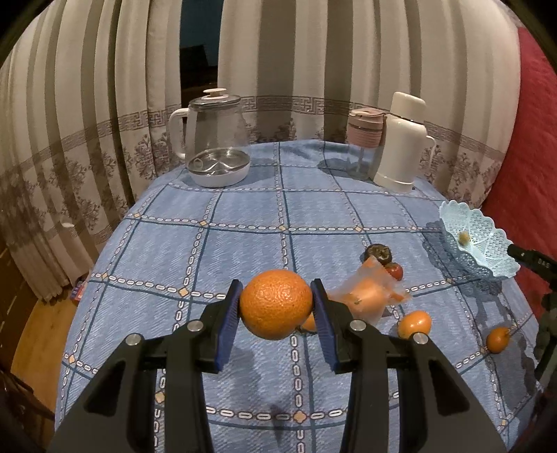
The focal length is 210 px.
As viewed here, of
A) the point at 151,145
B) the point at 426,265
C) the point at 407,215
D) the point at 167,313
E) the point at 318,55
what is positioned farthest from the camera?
the point at 151,145

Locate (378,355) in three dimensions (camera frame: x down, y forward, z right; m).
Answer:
(0.044, 0.059, 0.036)

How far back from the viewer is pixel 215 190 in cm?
43.4

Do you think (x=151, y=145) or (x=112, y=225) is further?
(x=112, y=225)

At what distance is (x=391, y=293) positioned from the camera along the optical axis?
0.193 meters

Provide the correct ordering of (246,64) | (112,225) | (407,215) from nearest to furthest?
1. (407,215)
2. (246,64)
3. (112,225)

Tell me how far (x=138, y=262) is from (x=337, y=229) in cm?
30.8

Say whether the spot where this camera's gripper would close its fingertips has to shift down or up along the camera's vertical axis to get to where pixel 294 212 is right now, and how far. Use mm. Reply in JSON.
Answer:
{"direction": "up", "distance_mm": 65}

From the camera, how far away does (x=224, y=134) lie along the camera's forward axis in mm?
427

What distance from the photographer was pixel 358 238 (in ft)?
1.064

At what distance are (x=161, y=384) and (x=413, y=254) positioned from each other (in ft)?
1.225

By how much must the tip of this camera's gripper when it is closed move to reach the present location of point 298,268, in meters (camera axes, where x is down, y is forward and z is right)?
(0.016, 0.145, 0.029)

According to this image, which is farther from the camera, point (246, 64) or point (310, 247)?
point (246, 64)

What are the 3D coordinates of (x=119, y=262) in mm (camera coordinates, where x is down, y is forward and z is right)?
(47, 245, -225)

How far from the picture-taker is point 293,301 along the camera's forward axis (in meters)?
0.097

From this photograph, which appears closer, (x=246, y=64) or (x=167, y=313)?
(x=167, y=313)

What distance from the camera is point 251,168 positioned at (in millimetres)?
524

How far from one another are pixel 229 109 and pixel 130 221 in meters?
0.284

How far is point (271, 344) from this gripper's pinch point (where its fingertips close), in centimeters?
10.1

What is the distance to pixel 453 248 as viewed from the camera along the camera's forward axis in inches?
10.08

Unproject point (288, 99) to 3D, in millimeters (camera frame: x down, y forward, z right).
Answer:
(-389, 555, 35)

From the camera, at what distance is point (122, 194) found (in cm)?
59.1

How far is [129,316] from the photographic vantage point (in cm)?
18.9

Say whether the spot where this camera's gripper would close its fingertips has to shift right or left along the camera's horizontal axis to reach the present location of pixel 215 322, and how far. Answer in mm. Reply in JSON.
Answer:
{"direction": "left", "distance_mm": 25}

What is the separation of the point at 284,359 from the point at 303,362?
0.019 metres

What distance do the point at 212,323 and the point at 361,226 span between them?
32.1 cm

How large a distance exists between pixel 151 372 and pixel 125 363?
0.013 m
